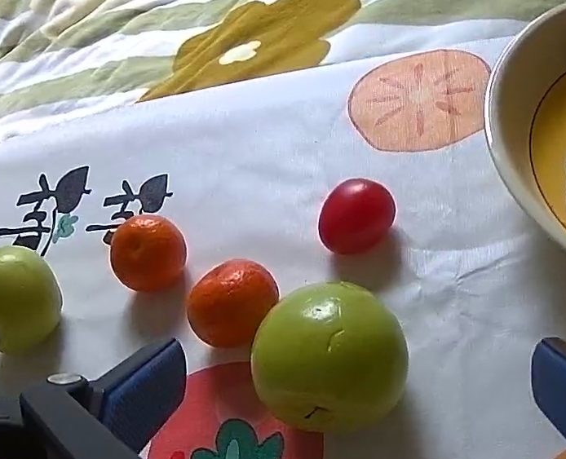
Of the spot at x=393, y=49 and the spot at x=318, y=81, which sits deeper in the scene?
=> The spot at x=393, y=49.
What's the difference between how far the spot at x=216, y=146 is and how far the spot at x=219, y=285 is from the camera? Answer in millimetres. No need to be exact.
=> 103 mm.
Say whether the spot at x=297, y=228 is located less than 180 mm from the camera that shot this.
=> Nope.
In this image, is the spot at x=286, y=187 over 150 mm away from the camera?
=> Yep.
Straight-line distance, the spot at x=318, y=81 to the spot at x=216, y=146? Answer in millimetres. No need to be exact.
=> 72 mm.
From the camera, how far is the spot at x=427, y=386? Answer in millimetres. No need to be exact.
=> 220 mm.
